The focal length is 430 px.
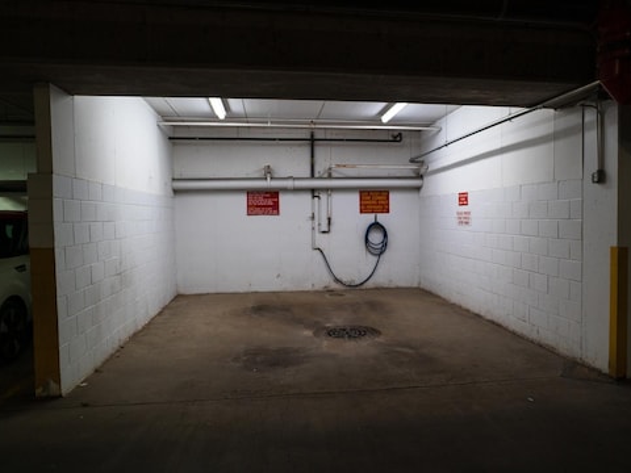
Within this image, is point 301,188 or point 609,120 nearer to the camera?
point 609,120

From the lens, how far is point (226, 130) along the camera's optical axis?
871cm

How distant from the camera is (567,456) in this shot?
2509 mm

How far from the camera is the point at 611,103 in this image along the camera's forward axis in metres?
3.60

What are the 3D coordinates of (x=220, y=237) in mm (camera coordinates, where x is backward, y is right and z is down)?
(-8760, -1867, 13)

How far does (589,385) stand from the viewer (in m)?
3.57

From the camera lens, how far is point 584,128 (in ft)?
13.1

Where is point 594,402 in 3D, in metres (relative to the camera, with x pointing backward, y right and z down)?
(-3.23, 2.23, 1.33)

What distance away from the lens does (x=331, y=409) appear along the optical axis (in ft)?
11.0

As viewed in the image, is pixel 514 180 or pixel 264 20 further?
pixel 514 180

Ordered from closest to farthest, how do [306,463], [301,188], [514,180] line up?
1. [306,463]
2. [514,180]
3. [301,188]

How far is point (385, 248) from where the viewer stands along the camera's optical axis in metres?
8.94

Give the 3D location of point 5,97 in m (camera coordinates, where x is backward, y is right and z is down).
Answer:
(-5.91, -3.93, -1.78)

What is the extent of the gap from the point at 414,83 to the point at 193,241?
20.3 feet

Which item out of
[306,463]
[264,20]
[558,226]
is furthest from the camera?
[558,226]

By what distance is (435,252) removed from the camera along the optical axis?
26.6 ft

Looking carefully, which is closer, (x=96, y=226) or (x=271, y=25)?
(x=271, y=25)

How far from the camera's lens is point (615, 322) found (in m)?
3.61

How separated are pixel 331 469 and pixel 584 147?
3686 mm

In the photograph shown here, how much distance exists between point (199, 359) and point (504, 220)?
165 inches

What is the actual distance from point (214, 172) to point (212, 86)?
4.94 metres

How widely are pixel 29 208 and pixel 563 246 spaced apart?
16.4ft

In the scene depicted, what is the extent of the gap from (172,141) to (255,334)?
463 centimetres
